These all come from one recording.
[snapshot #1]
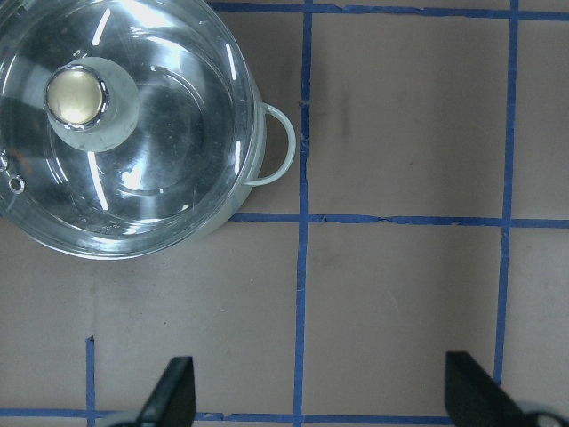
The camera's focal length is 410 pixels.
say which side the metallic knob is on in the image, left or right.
left
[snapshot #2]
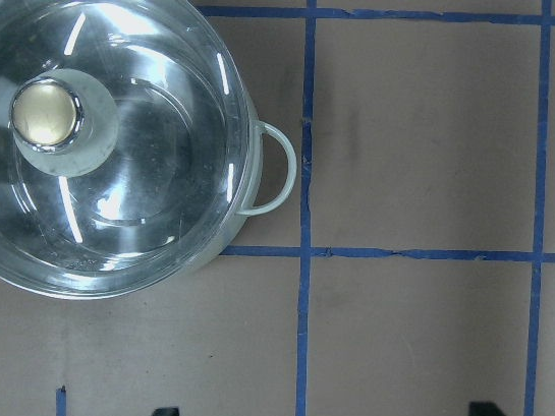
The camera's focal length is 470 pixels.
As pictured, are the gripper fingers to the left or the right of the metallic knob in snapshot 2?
right
